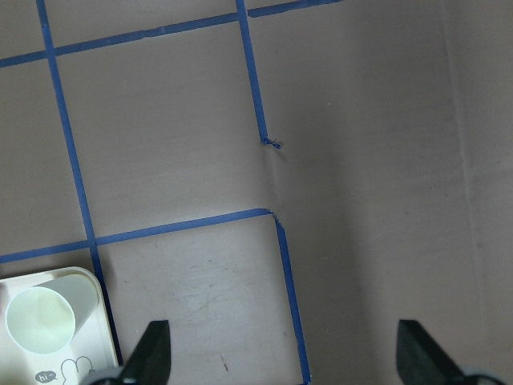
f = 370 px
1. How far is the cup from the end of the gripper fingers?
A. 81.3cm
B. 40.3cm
B
